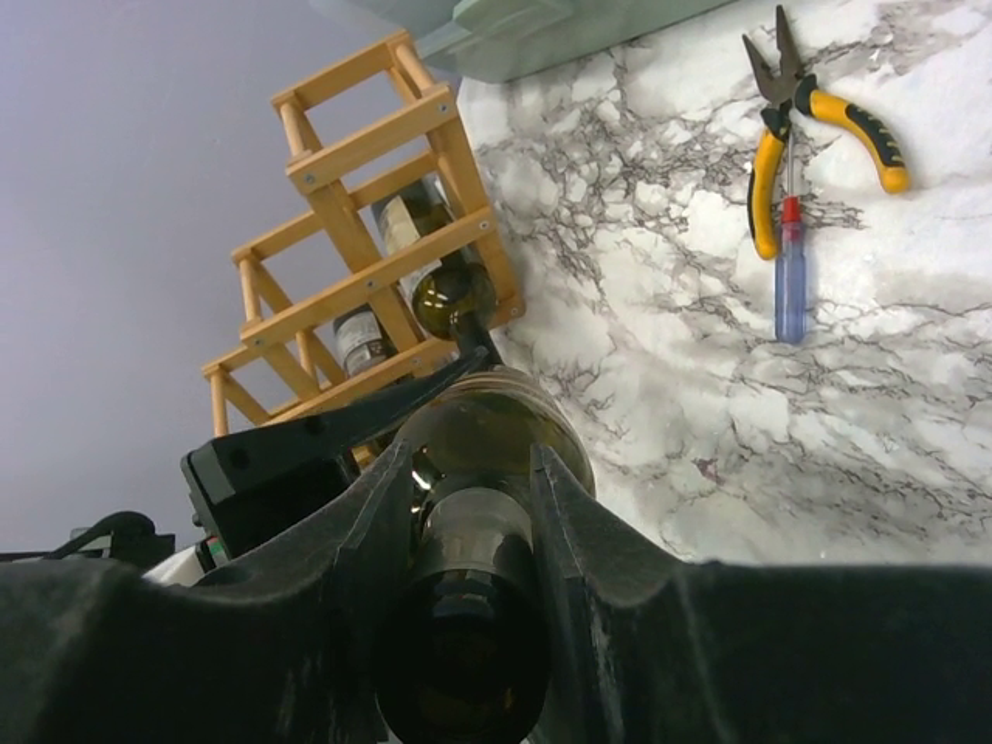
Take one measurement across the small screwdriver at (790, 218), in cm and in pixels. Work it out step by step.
Actual span ≈ 12.7 cm
Edge pixels: (790, 137), (790, 343)
Span in pixels = 343 - 137 = 206 px
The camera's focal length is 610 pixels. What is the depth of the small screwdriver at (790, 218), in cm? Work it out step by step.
Distance from the camera = focal length * actual span / span in pixels = 610 * 12.7 / 206 = 37.6 cm
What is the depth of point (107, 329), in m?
0.69
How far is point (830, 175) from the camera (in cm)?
34.6
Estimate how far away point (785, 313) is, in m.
0.35
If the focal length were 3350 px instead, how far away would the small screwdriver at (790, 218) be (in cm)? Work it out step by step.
Distance from the camera = focal length * actual span / span in pixels = 3350 * 12.7 / 206 = 206.5 cm
